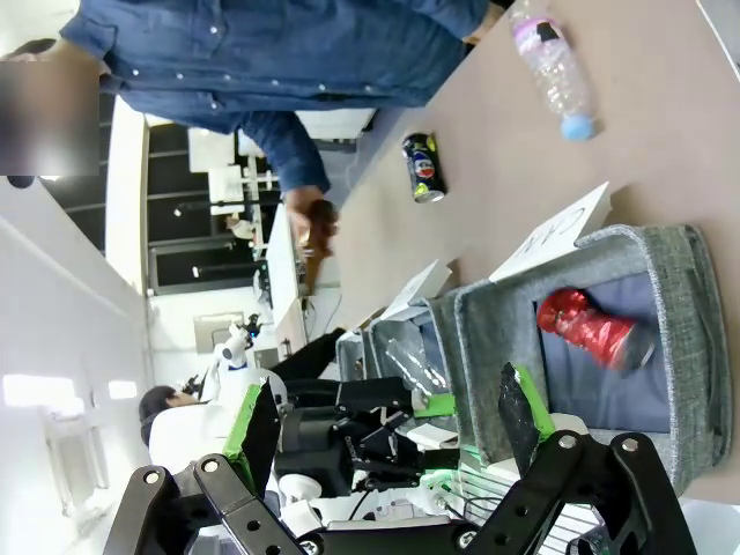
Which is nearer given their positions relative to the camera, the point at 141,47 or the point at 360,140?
the point at 141,47

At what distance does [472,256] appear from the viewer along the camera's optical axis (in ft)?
2.074

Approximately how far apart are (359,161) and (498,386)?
3386mm

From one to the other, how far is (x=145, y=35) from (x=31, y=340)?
8.605 feet

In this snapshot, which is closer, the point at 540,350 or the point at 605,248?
the point at 605,248

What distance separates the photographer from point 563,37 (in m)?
0.382

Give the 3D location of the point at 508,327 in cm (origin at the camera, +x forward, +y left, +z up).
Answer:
(51.5, -17.6, -5.4)

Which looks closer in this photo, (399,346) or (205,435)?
(205,435)

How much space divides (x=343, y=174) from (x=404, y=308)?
11.814 feet

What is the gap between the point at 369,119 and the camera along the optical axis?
10.633 ft

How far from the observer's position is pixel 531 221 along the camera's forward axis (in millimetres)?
496

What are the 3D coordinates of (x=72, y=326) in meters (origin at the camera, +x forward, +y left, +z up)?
(2.873, 2.459, -0.341)

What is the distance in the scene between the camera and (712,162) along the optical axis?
25.5cm

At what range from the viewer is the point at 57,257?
2740 millimetres

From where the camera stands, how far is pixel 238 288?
5.927 metres

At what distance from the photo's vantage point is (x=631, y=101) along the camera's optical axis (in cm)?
32.3

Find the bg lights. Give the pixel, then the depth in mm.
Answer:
[23,394], 1882 mm

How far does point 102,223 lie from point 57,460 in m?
3.789
